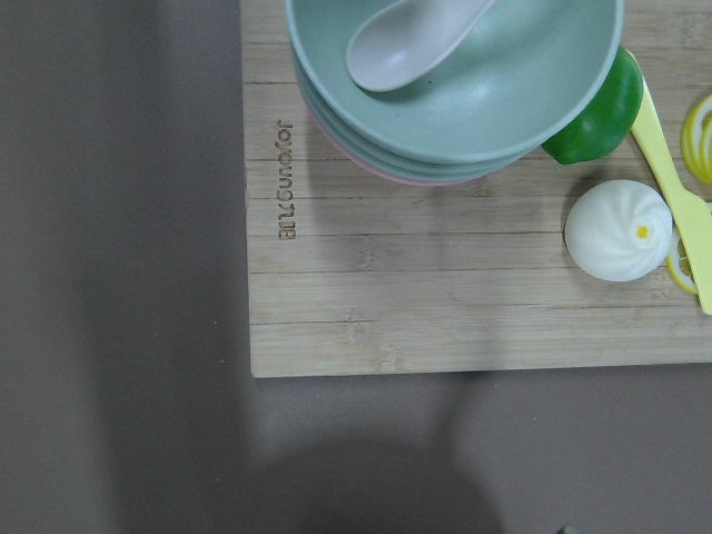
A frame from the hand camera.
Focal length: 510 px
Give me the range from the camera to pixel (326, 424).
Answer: Along the camera's viewing axis, pixel (326, 424) is 13.1 inches out.
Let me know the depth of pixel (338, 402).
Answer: The picture puts pixel (338, 402) at a depth of 13.0 inches.
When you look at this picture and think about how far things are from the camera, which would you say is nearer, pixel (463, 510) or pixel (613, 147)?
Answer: From the camera's viewpoint, the closer of pixel (463, 510) and pixel (613, 147) is pixel (613, 147).
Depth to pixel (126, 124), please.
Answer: Seen from the camera, pixel (126, 124) lies at a depth of 12.4 inches.
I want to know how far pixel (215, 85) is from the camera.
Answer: The depth of pixel (215, 85) is 12.4 inches.
